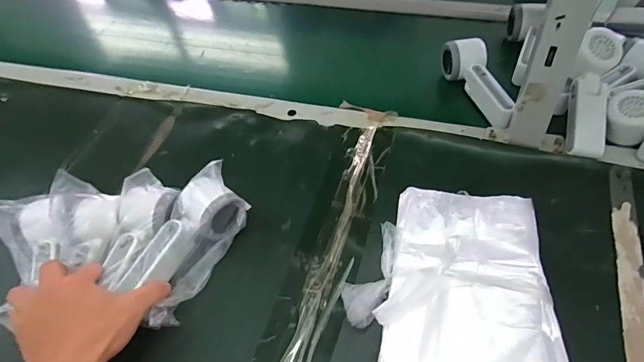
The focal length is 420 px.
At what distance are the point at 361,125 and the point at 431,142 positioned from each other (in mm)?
106

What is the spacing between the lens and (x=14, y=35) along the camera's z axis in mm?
1690

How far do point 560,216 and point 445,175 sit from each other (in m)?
0.14

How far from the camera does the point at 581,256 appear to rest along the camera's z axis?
42.4 cm

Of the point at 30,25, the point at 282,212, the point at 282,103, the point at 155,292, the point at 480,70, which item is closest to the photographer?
the point at 155,292

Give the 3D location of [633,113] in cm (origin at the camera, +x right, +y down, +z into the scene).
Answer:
(38.1, -8.3, 48.5)

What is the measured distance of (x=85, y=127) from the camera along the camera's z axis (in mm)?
665

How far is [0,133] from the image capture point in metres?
0.68

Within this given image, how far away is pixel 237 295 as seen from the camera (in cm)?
45.3

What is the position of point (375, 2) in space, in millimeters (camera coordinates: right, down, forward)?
(108, -355, 838)

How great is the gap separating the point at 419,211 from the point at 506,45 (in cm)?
45.2

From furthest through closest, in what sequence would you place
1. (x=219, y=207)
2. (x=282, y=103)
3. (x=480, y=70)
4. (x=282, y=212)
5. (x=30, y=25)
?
(x=30, y=25)
(x=282, y=103)
(x=480, y=70)
(x=282, y=212)
(x=219, y=207)

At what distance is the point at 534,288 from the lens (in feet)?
1.21

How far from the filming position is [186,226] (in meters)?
0.46

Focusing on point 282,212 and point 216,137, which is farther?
point 216,137

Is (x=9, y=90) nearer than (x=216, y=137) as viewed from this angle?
No

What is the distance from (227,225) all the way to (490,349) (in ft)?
0.99

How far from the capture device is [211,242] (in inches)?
18.74

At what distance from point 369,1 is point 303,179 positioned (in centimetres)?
48.0

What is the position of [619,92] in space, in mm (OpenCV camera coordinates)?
(383, -115, 514)

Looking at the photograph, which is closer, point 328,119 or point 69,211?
point 69,211

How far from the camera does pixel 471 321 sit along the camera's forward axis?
1.156 feet

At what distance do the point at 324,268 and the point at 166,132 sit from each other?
1.111ft
